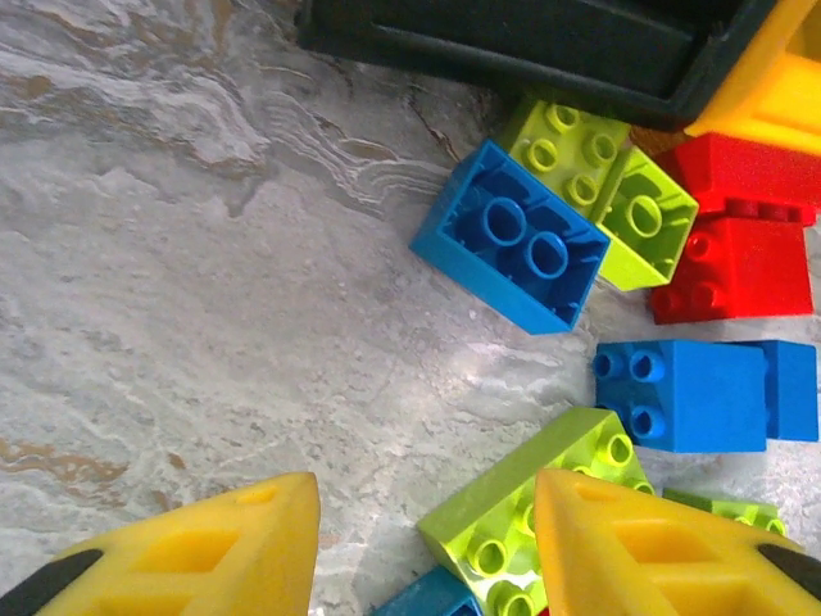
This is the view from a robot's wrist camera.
Compared with the jaws, the black container at x=645, y=63 is further to the right in the image.
To reach the black container at x=645, y=63, the blue brick at x=497, y=231 would have to move horizontally in the image, toward the right.
Considering only the image's vertical axis, the way the blue lego at x=790, y=381 lies from the black container at x=645, y=63 is down.
The lime brick at x=477, y=533, compared to the blue lego at x=790, y=381, appears on the left side in the image.
The blue lego at x=790, y=381 is the target; the vertical direction the lime brick at x=477, y=533 needs to travel in the image is up.
Gripper direction (vertical, image) to get closer to the blue brick at x=497, y=231: up.
